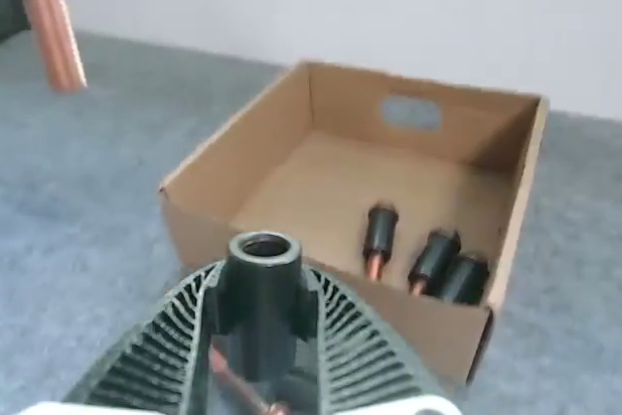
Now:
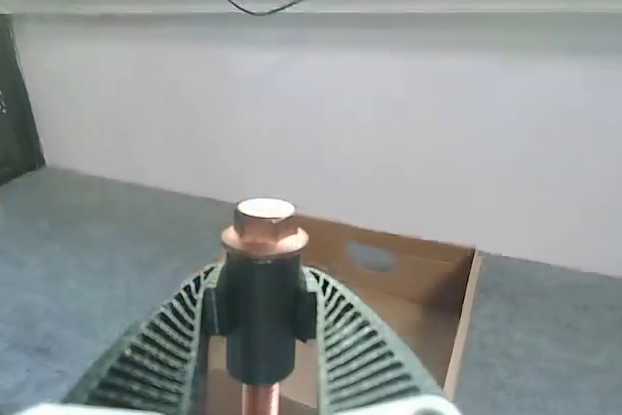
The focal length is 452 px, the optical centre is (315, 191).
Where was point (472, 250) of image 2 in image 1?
[537, 100]
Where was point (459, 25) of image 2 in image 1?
out of view
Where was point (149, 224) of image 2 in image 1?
[159, 83]
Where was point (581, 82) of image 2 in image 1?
out of view
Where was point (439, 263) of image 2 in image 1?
[494, 118]
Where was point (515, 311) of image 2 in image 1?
[577, 173]
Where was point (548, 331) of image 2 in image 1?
[614, 194]
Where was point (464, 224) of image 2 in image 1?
[522, 74]
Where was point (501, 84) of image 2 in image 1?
out of view
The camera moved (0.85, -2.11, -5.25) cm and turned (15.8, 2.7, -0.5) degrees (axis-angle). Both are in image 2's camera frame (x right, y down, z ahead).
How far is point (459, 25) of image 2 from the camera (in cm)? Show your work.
Match in image 1: out of view, so can't triangulate
Estimated depth ≈ 40.5 cm
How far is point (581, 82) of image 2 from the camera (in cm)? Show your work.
Match in image 1: out of view, so can't triangulate
Estimated depth ≈ 38.0 cm
